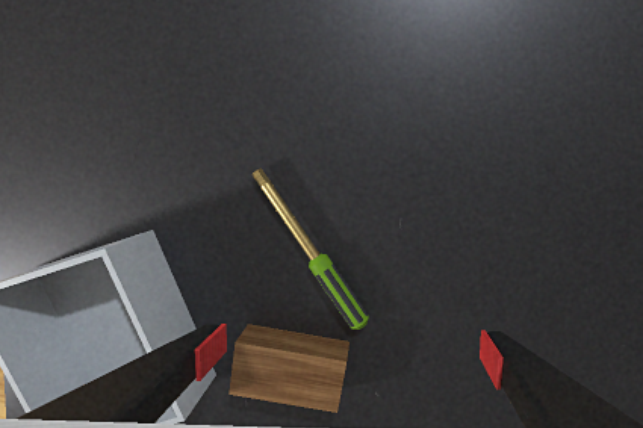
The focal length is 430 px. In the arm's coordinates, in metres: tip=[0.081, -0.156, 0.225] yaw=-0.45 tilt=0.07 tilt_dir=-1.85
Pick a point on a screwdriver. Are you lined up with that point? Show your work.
Screwdriver: at (318, 260)
Where the gripper would land: (363, 251)
Error right in the picture ≈ -0.029 m
Error up in the picture ≈ -0.003 m
Picture right, in the arm's axes = (cos(yaw), sin(yaw)) = (cos(-0.45), sin(-0.45)) = (0.900, -0.435)
Picture up, in the arm's axes = (-sin(yaw), cos(yaw)) = (0.435, 0.900)
Move = error right × picture right + error up × picture up = -0.029 × (0.900, -0.435) + (-0.003) × (0.435, 0.900) = (-0.027, 0.010) m
Goal = tip + move = (0.081, -0.156) + (-0.027, 0.010) = (0.054, -0.146) m
Length of the move = √((-0.027)² + 0.010²) = 0.029 m
Lined up (within 0.02 m)? 0.029 ≥ 0.02, so no
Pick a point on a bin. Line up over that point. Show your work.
Bin: at (85, 321)
Where the gripper would land: (363, 251)
Error right in the picture ≈ -0.196 m
Error up in the picture ≈ -0.054 m
Picture right, in the arm's axes = (cos(yaw), sin(yaw)) = (cos(-0.45), sin(-0.45)) = (0.900, -0.435)
Picture up, in the arm's axes = (-sin(yaw), cos(yaw)) = (0.435, 0.900)
Move = error right × picture right + error up × picture up = -0.196 × (0.900, -0.435) + (-0.054) × (0.435, 0.900) = (-0.200, 0.037) m
Goal = tip + move = (0.081, -0.156) + (-0.200, 0.037) = (-0.119, -0.119) m
Length of the move = √((-0.200)² + 0.037²) = 0.203 m
Already lined up (within 0.02 m)? 0.203 ≥ 0.02, so no
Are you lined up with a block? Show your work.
Block: at (289, 368)
Where the gripper would land: (363, 251)
Error right in the picture ≈ -0.047 m
Error up in the picture ≈ -0.071 m
Picture right, in the arm's axes = (cos(yaw), sin(yaw)) = (cos(-0.45), sin(-0.45)) = (0.900, -0.435)
Picture up, in the arm's axes = (-sin(yaw), cos(yaw)) = (0.435, 0.900)
Move = error right × picture right + error up × picture up = -0.047 × (0.900, -0.435) + (-0.071) × (0.435, 0.900) = (-0.073, -0.043) m
Goal = tip + move = (0.081, -0.156) + (-0.073, -0.043) = (0.008, -0.199) m
Length of the move = √((-0.073)² + (-0.043)²) = 0.085 m
Lined up (within 0.02 m)? 0.085 ≥ 0.02, so no
